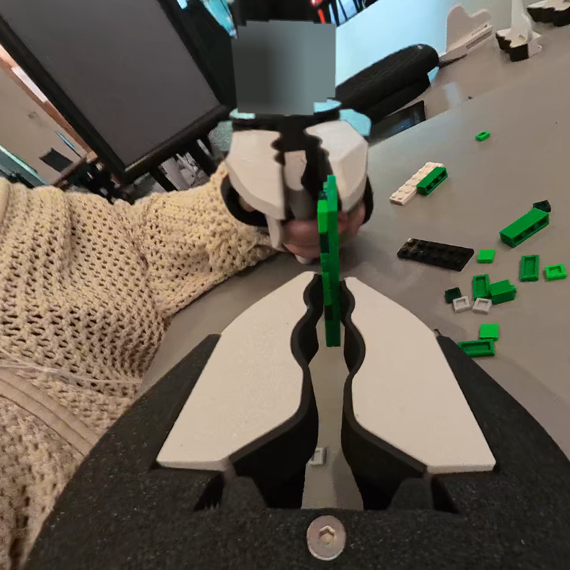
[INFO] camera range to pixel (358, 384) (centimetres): 7.6
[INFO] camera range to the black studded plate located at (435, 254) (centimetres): 20.0
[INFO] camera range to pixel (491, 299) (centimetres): 16.0
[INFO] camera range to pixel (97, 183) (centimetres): 395.1
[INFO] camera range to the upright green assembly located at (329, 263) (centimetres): 12.1
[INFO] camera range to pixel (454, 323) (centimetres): 16.7
